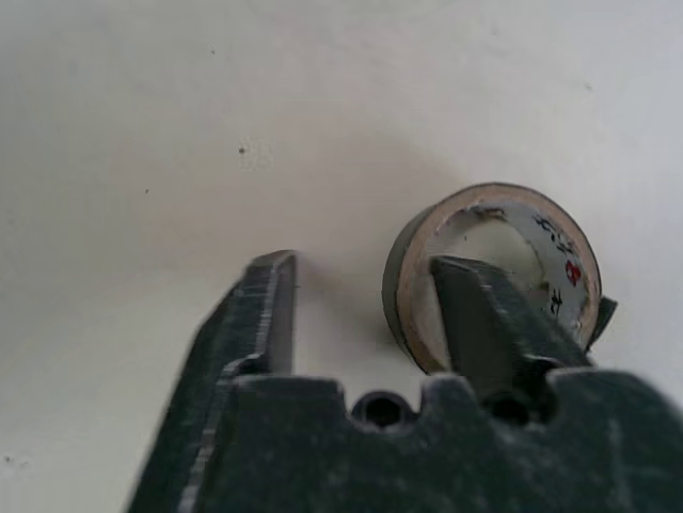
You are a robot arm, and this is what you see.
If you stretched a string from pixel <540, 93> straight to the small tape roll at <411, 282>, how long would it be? 2.9 inches.
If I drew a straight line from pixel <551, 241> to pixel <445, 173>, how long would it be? 1.4 inches.
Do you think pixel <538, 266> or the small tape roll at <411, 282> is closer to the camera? The small tape roll at <411, 282>.
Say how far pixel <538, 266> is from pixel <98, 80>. 5.4 inches.
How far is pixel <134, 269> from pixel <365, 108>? 3.1 inches.
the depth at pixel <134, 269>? 4.4 inches.
